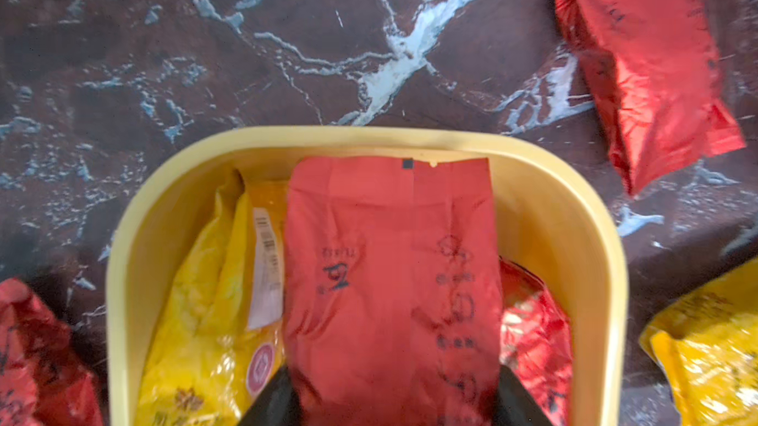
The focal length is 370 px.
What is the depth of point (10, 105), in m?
0.170
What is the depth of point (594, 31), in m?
0.150
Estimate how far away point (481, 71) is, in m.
0.177
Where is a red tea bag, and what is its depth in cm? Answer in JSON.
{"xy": [394, 292], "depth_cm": 9.2}
